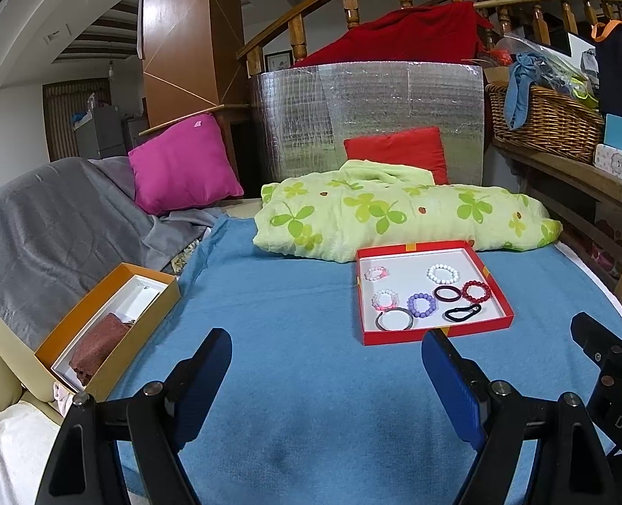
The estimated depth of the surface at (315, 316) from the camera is 0.502 m.
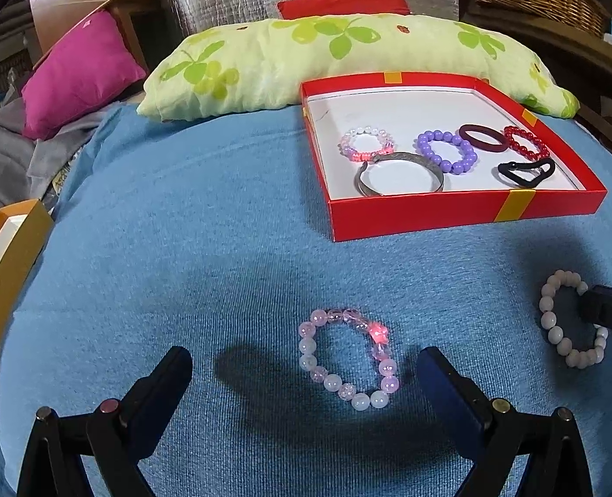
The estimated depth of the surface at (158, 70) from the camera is 0.322 m.
